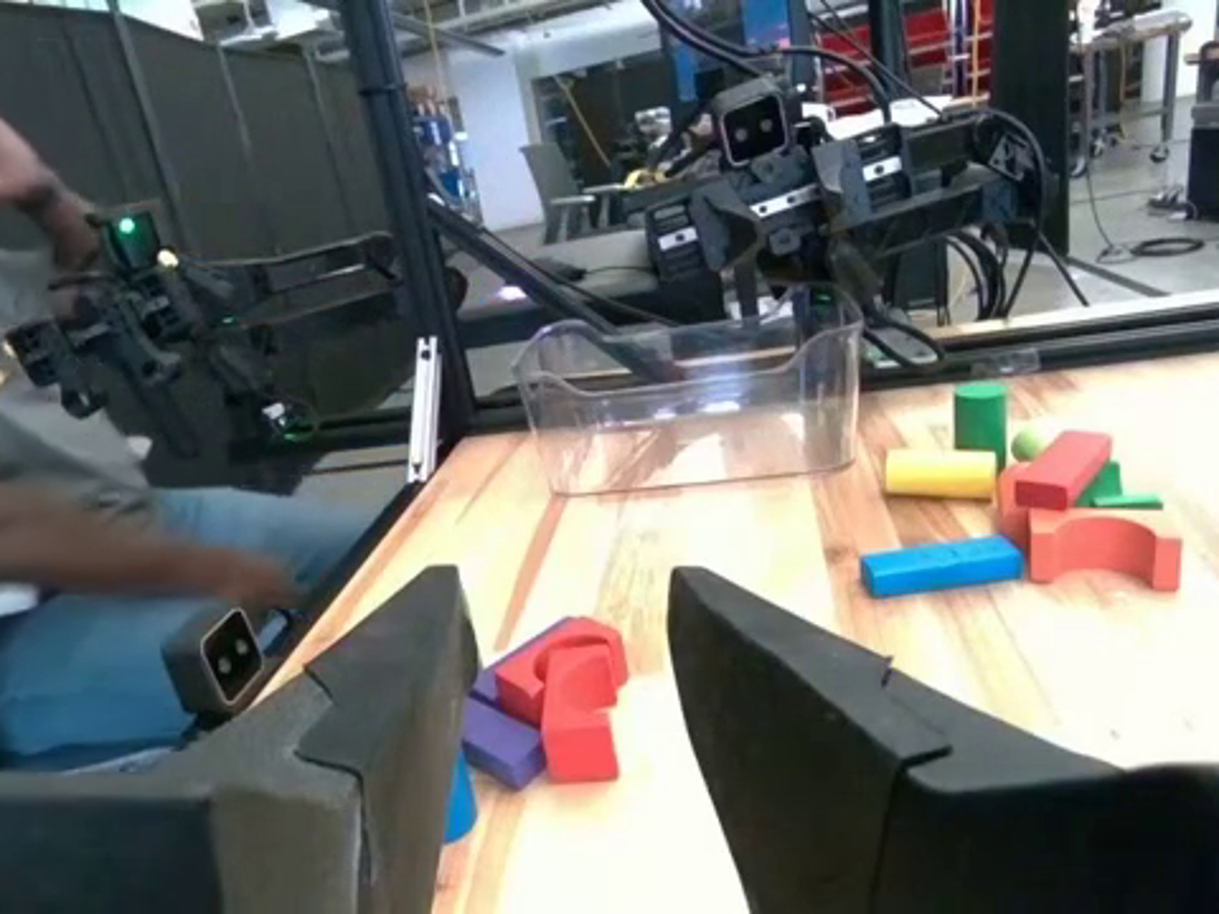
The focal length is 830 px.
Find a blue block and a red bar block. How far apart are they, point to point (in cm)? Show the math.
Blue block: at (968, 562), depth ≈ 43.1 cm
Red bar block: at (577, 737), depth ≈ 35.4 cm
Gap across the image ≈ 22.2 cm
Depth gap = 43.1 - 35.4 = 7.7 cm
Total distance = sqrt(gap across the image^2 + depth gap^2) = sqrt(22.2^2 + 7.7^2) = 23.5 cm
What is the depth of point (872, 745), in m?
0.06
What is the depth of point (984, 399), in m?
0.51
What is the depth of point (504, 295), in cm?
86.1
